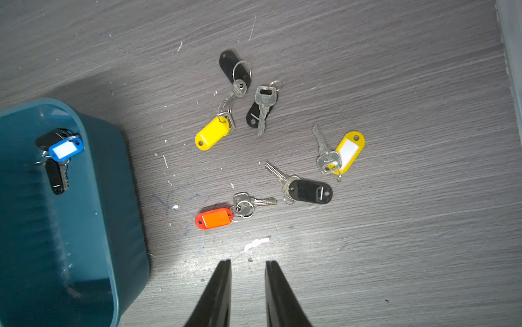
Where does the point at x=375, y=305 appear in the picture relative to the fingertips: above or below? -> Below
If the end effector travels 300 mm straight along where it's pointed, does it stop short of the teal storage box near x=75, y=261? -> No
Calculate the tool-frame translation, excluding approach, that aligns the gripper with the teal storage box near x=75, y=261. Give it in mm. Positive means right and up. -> (-257, -145)
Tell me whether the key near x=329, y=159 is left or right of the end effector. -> right
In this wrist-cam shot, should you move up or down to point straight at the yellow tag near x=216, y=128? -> up
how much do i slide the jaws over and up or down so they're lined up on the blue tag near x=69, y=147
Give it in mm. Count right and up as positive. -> (-243, 0)
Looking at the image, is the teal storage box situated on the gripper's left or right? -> left
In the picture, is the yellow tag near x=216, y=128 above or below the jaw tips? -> Above
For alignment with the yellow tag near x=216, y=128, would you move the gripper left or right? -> left
